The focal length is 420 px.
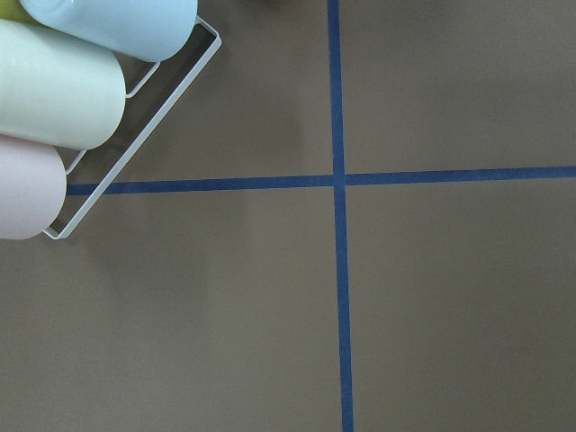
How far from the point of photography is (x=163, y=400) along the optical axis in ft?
1.211

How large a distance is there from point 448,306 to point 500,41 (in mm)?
234

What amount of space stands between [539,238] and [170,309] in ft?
1.074

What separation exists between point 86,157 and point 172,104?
3.51 inches

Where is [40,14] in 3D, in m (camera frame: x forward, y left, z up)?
(0.223, 0.133, 0.109)

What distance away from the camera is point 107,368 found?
370 mm

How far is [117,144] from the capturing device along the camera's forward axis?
0.367m

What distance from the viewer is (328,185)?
1.200ft

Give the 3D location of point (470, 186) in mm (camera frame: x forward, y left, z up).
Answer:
(363, -158, 28)

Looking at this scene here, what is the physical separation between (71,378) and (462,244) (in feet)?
1.193

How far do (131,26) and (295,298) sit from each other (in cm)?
24.0

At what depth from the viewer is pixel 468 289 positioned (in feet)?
1.192

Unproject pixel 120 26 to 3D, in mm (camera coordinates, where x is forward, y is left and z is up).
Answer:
(245, 99, 113)

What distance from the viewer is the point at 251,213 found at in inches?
14.45

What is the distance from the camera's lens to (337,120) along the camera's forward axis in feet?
1.198

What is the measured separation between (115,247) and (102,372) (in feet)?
0.366

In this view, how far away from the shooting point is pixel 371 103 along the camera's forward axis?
36.5 centimetres

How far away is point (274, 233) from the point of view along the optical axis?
14.44 inches
